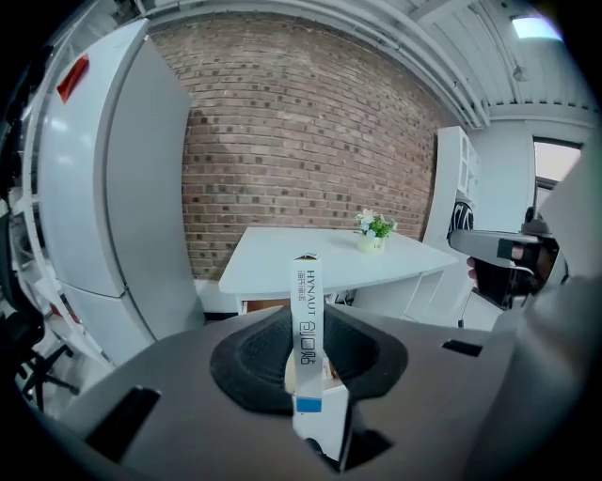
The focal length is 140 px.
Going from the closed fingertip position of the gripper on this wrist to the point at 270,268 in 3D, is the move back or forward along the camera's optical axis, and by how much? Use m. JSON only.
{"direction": "forward", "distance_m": 0.304}

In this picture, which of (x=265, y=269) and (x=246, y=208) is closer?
(x=265, y=269)

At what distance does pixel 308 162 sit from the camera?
0.81 metres

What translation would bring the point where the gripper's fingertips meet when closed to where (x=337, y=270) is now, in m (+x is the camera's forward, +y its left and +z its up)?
(0.330, -0.105, -0.044)

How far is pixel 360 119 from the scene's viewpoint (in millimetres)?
781

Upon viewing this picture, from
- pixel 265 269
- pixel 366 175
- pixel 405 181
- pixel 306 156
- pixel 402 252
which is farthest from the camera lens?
pixel 405 181

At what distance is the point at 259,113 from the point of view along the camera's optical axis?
625 mm

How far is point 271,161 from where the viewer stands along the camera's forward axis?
29.38 inches

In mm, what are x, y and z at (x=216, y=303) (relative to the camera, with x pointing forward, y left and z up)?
(931, 645, -489)

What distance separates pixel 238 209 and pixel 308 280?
0.81m

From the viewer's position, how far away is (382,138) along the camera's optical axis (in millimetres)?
869

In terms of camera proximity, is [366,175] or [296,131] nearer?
[296,131]

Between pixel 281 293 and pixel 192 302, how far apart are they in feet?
2.68

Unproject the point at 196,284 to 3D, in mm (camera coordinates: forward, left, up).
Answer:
(851, 752, -318)

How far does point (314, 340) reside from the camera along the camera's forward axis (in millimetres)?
90

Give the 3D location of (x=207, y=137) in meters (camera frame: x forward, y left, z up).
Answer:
(0.596, 0.520, 0.565)

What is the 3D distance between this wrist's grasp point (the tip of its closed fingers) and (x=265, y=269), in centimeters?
31.8

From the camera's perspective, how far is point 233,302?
3.169ft

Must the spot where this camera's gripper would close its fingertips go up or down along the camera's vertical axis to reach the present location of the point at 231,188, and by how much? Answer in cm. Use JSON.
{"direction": "up", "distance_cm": 34.7}

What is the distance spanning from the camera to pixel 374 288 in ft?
3.06

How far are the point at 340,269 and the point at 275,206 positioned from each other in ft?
1.88

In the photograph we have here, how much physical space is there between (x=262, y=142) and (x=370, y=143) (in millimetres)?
753

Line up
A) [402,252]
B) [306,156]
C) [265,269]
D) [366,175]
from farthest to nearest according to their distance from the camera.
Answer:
[366,175]
[306,156]
[402,252]
[265,269]

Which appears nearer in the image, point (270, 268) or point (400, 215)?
point (270, 268)

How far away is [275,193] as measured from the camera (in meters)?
0.82

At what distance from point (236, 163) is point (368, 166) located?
885 millimetres

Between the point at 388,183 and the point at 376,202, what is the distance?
0.19 metres
